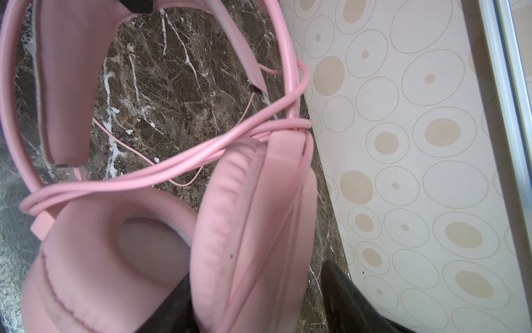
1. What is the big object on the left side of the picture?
It is a pair of pink over-ear headphones.
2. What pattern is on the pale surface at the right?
Ovals with tan centres
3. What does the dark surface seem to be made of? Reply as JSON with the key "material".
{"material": "marble or marble-look stone"}
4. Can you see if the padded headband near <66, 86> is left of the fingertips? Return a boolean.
true
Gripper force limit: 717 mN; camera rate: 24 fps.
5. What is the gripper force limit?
717 mN
